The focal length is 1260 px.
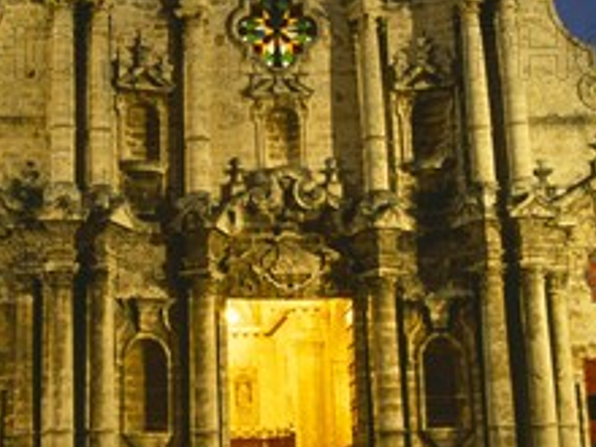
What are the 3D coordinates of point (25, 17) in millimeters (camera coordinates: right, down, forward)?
(-6495, -4905, 29541)

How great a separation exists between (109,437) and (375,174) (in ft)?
27.3

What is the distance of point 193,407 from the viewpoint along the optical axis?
27.4m

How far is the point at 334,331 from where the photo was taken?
3203cm

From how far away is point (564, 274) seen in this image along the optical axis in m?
28.4

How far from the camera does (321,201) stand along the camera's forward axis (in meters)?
28.9

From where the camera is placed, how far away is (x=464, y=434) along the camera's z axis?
28354 millimetres

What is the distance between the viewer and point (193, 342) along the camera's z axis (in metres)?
27.7

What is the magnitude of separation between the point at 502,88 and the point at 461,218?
3354mm

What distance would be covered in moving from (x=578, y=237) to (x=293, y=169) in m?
6.58

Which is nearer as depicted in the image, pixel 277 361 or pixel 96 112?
pixel 96 112

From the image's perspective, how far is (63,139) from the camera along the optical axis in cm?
2791

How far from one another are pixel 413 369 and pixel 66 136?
366 inches

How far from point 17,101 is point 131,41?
312 centimetres

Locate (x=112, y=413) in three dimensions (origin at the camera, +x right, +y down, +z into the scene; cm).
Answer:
(-391, 397, 2669)

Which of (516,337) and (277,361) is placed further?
(277,361)

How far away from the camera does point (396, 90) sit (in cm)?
3014

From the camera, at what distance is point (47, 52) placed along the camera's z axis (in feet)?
96.2

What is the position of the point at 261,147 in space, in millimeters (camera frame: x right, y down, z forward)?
(-869, -1797, 29909)

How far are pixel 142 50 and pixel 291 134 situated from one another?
411 cm
